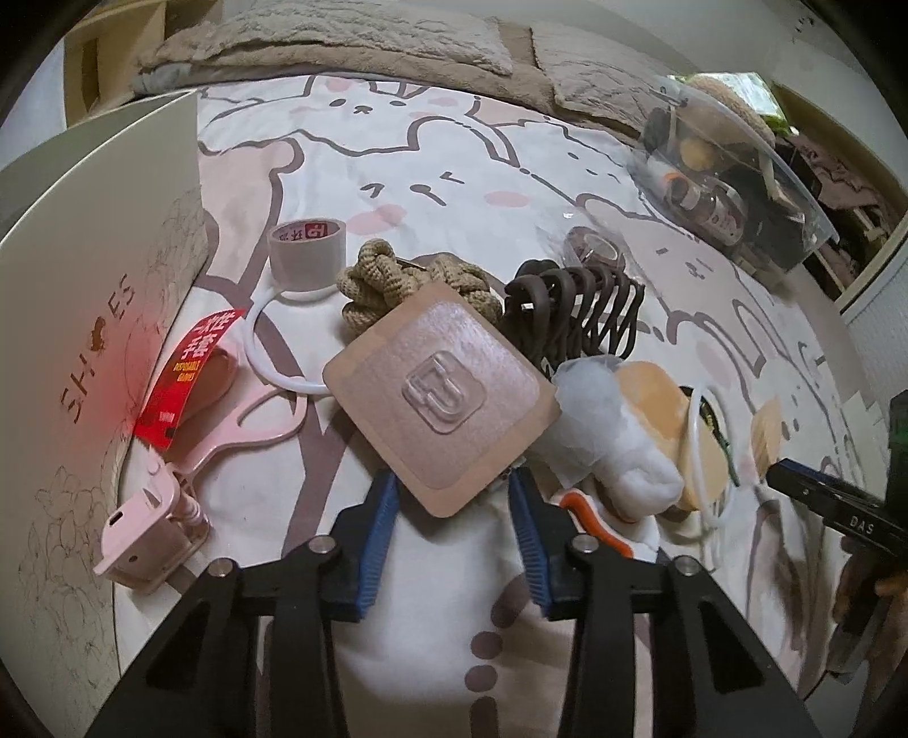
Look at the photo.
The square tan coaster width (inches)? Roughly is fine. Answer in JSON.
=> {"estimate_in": 3}
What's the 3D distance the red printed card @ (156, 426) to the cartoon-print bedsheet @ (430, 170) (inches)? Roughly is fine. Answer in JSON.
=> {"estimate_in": 12}
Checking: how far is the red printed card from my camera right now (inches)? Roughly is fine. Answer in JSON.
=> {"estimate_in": 4}
